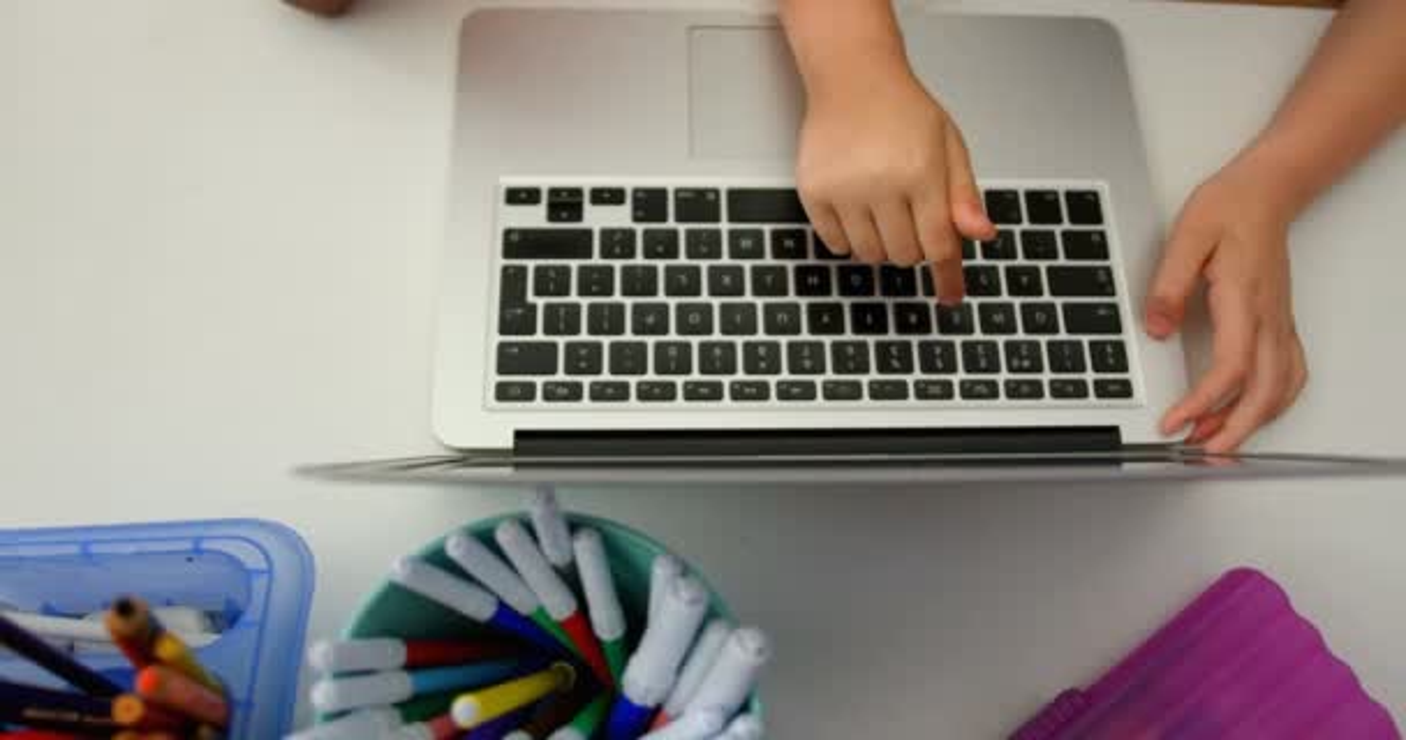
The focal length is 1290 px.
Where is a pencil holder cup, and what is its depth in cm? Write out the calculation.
Position in the image: (454, 625)
Edges: (357, 611), (699, 574)
Size in the image = √((699 − 357)² + (611 − 574)²) = 344 px
Physical size ≈ 11.2 cm
Depth = focal length × physical size ÷ size in the image = 1290 × 11.2 ÷ 344 = 42.0 cm
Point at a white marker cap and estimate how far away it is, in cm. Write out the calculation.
Position in the image: (664, 644)
Edges: (637, 704), (697, 581)
Size in the image = √((697 − 637)² + (704 − 581)²) = 137 px
Physical size ≈ 4.2 cm
Depth = focal length × physical size ÷ size in the image = 1290 × 4.2 ÷ 137 = 39.5 cm
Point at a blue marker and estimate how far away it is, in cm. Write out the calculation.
Position in the image: (410, 683)
Edges: (313, 699), (544, 662)
Size in the image = √((544 − 313)² + (699 − 662)²) = 234 px
Physical size ≈ 7.2 cm
Depth = focal length × physical size ÷ size in the image = 1290 × 7.2 ÷ 234 = 39.7 cm
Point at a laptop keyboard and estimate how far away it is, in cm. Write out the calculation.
Position in the image: (796, 306)
Edges: (496, 292), (1120, 315)
Size in the image = √((1120 − 496)² + (315 − 292)²) = 624 px
Physical size ≈ 25.5 cm
Depth = focal length × physical size ÷ size in the image = 1290 × 25.5 ÷ 624 = 52.7 cm
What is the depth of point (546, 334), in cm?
51.8
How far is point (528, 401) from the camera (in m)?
0.51
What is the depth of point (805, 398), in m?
0.51
